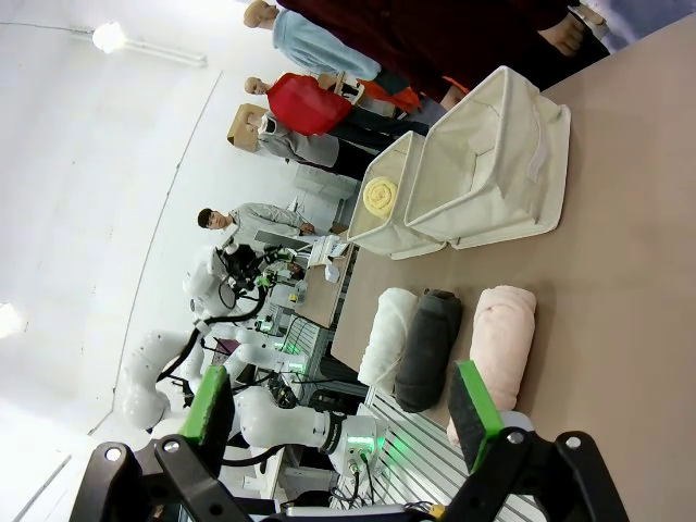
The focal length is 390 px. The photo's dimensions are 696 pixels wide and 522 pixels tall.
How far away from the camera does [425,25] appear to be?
72.2 centimetres

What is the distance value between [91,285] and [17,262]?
110.2 cm

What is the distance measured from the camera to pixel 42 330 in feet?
12.14

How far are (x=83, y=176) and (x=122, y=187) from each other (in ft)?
1.82

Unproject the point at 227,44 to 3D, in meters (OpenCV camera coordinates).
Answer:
(-1.366, -2.534, 3.823)

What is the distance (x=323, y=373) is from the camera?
2.11 m

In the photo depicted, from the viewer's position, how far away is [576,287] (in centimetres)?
43.6

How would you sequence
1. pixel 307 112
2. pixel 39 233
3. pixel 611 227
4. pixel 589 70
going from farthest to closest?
pixel 39 233 > pixel 307 112 > pixel 589 70 > pixel 611 227

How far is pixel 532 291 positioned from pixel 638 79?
1.121 ft

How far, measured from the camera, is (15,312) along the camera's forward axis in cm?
355.2

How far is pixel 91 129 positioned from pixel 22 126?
1.09m

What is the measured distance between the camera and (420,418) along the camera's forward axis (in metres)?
0.92

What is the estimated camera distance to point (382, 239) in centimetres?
86.4

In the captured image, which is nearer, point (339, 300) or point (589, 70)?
point (589, 70)

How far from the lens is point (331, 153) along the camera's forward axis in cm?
353.7

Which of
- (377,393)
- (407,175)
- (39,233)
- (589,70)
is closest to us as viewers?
(589,70)

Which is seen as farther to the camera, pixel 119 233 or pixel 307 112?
pixel 119 233

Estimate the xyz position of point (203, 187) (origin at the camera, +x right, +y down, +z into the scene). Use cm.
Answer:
(-172.1, -96.2, 441.9)

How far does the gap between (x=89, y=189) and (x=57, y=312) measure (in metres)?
1.52

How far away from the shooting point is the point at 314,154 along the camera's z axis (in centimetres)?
351.5

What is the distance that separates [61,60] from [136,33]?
1209 millimetres

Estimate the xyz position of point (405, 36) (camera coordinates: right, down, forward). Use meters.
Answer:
(0.124, -0.511, 0.761)

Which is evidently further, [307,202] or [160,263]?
[307,202]
